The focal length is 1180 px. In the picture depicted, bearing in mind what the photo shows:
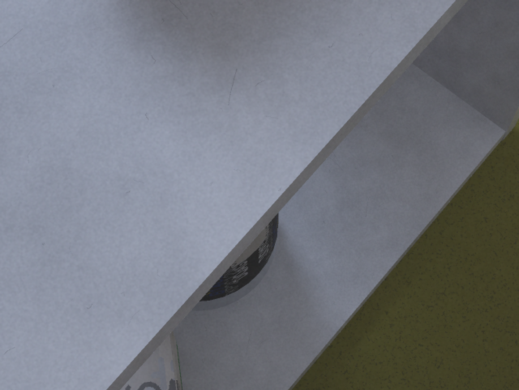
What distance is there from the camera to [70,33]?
0.271 meters

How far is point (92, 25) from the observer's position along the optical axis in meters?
0.271

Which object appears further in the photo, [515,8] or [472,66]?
[472,66]

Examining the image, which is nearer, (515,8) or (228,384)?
(515,8)

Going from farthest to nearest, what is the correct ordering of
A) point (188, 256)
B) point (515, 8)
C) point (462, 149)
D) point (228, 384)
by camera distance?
point (462, 149) > point (228, 384) > point (515, 8) > point (188, 256)

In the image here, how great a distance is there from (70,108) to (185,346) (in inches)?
9.69

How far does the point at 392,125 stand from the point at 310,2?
0.262 meters

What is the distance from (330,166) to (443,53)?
70mm

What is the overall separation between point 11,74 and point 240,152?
5.5 centimetres

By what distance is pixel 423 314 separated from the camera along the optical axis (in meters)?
0.510

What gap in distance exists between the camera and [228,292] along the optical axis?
48.4cm

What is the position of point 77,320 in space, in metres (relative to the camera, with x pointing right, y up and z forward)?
(-0.038, -0.026, 0.247)

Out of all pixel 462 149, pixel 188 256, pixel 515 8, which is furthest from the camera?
pixel 462 149

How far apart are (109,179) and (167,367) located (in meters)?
0.206

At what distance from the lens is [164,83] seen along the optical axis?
0.873 ft

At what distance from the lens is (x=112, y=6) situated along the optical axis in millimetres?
273

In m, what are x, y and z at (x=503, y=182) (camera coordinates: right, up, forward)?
(0.110, 0.006, 0.531)

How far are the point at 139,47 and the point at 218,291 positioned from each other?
0.725ft

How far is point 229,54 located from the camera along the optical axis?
10.57 inches

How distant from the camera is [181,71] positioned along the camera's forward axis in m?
0.267

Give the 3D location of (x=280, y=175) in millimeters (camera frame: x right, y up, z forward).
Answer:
(5, 4, 258)

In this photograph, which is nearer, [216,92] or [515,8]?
[216,92]

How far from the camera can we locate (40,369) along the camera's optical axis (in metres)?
0.243
